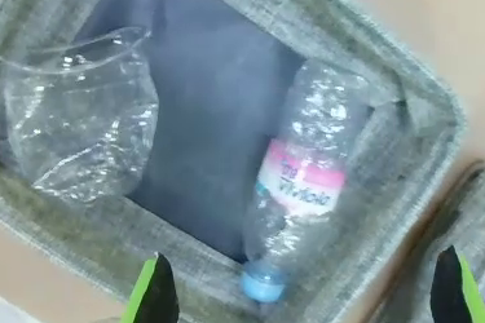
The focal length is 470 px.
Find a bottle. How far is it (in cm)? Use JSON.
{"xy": [301, 176], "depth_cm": 29.4}
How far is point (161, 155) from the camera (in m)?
0.328
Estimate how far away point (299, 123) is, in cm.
29.6
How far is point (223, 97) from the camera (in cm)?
32.8
